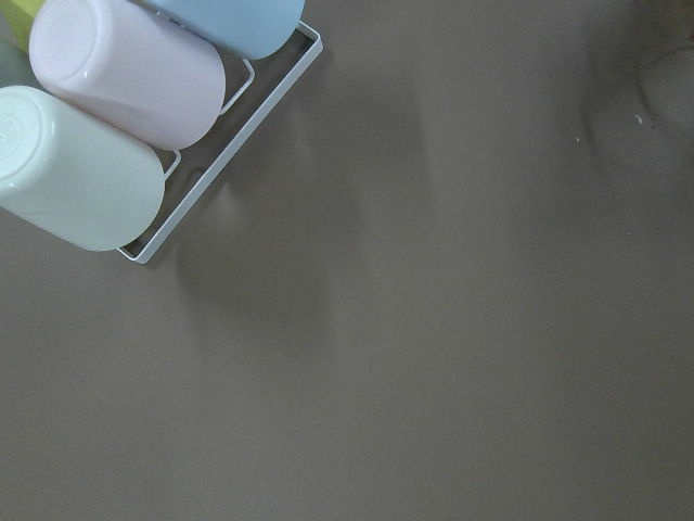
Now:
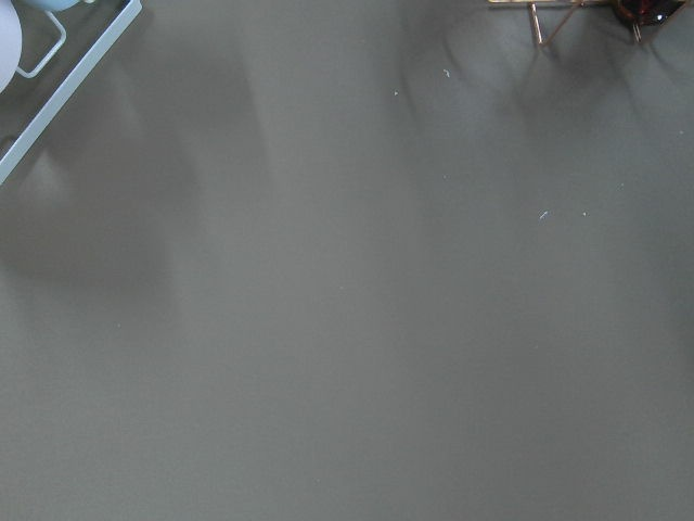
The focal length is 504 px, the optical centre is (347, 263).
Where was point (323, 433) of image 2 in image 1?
[467, 497]
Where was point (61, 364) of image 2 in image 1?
[224, 385]
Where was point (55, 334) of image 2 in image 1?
[222, 356]
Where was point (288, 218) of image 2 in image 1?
[449, 266]
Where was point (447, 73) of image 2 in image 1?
[639, 119]
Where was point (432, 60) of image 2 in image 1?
[621, 105]
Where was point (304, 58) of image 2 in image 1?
[479, 100]
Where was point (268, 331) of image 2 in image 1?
[419, 381]
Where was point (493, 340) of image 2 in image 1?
[670, 426]
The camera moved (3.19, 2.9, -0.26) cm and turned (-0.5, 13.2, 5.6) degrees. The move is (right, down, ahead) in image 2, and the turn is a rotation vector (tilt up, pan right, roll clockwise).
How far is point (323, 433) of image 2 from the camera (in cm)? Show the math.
Same point in image 1: (467, 497)
Lens distortion: small
Without the rotation = (467, 497) rotated by (0.5, -13.2, -5.6) degrees = (370, 478)
Shift in x = 370 - 323 = 47 px
Pixels from centre = 370 - 347 = 23 px
Depth = (focal length * move right - pixels from centre * move ahead) / shift = (504 * 3.19 - 23 * (-0.26)) / 47 = (1607.76 - (-5.98)) / 47 = 1613.74 / 47 = 34.3 cm
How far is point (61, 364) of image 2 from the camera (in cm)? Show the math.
Same point in image 1: (224, 385)
Lens distortion: small
Without the rotation = (224, 385) rotated by (0.5, -13.2, -5.6) degrees = (106, 409)
Shift in x = 106 - 61 = 45 px
Pixels from centre = 106 - 347 = -241 px
Depth = (focal length * move right - pixels from centre * move ahead) / shift = (504 * 3.19 - (-241) * (-0.26)) / 45 = (1607.76 - 62.66) / 45 = 1545.1 / 45 = 34.3 cm
